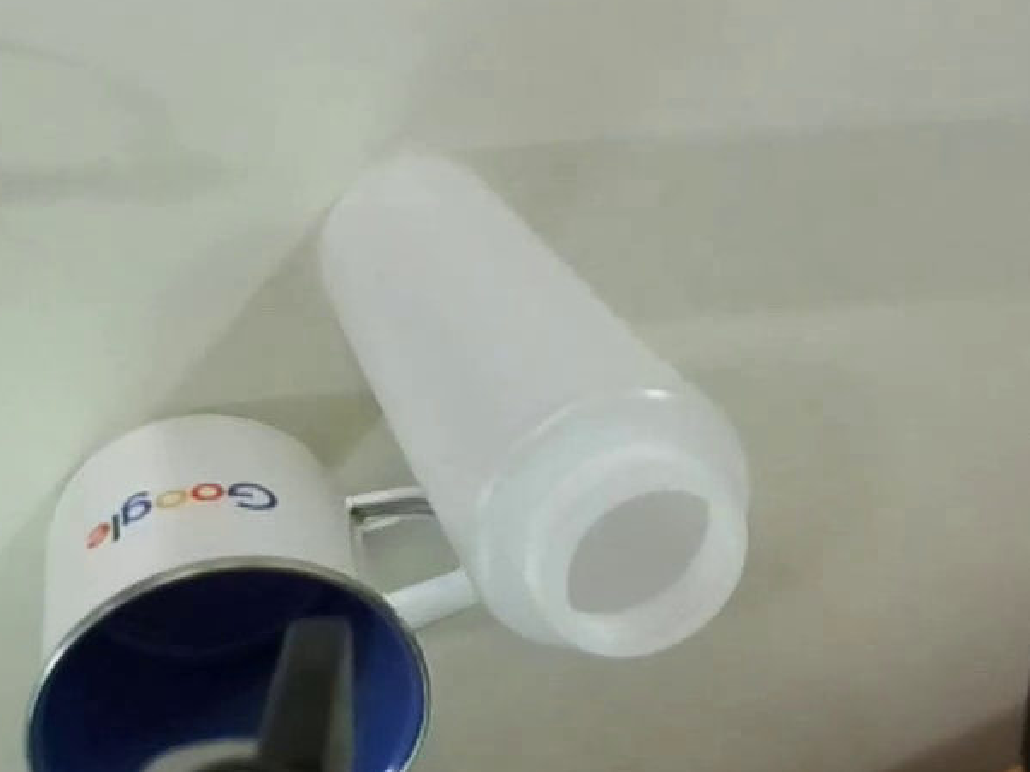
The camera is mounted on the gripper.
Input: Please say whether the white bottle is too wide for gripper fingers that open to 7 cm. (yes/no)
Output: no
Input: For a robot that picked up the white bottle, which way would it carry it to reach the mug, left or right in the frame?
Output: left
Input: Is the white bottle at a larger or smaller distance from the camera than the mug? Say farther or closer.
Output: closer
